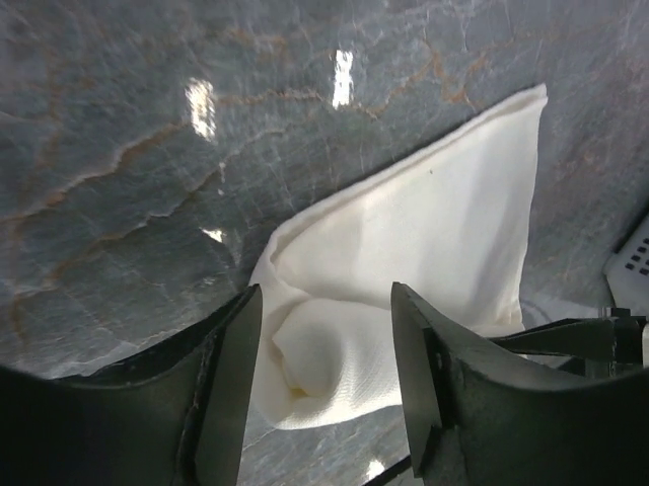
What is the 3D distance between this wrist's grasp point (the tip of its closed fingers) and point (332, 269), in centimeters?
3.8

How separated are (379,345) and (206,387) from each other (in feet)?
0.365

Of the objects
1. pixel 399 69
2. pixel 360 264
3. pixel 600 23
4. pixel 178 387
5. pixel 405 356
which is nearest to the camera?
pixel 178 387

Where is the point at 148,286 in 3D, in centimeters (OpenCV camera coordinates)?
(-6.4, 1.5, 13.9)

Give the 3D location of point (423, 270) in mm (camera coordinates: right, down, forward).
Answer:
(54, 15, 230)

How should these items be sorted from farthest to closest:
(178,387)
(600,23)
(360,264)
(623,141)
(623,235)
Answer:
(623,235), (623,141), (600,23), (360,264), (178,387)

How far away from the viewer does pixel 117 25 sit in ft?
0.335

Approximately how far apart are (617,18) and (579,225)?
16.3cm

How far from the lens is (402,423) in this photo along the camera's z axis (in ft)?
1.012

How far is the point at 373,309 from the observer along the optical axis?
0.195m

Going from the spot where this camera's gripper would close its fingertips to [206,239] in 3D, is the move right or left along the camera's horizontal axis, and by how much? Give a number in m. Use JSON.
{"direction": "left", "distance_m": 0.043}

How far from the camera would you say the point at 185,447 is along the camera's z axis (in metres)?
0.072

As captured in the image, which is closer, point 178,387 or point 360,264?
point 178,387

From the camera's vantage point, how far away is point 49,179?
0.356ft

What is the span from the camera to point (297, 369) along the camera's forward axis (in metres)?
0.170

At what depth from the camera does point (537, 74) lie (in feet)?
0.698

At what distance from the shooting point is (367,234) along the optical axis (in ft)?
0.628

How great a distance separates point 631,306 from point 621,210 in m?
0.119

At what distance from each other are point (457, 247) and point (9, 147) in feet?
0.705

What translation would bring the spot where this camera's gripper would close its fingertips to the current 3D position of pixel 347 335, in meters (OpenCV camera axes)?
(0.009, 0.021, 0.024)

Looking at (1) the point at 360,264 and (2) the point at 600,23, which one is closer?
(1) the point at 360,264

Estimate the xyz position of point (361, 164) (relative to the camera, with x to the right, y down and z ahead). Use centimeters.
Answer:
(1.3, -3.4, 17.0)

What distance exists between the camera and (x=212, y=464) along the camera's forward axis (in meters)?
0.089

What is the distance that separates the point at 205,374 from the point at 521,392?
0.062 metres

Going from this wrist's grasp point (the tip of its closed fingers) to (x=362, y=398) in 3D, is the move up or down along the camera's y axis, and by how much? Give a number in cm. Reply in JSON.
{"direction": "down", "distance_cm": 5.0}

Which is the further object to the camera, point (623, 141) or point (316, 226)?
point (623, 141)

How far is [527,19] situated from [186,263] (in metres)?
0.193
